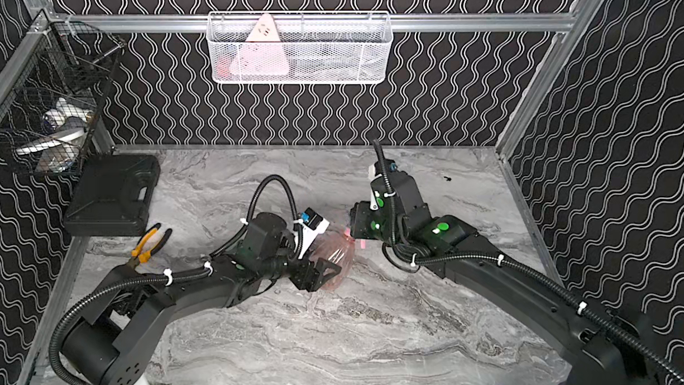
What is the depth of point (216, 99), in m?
1.148
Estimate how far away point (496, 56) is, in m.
1.042
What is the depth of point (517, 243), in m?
1.031
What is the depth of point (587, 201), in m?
0.916
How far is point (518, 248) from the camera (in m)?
1.021
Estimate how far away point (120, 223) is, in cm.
100.2
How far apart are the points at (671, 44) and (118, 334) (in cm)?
98.4
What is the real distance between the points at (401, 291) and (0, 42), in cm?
98.1
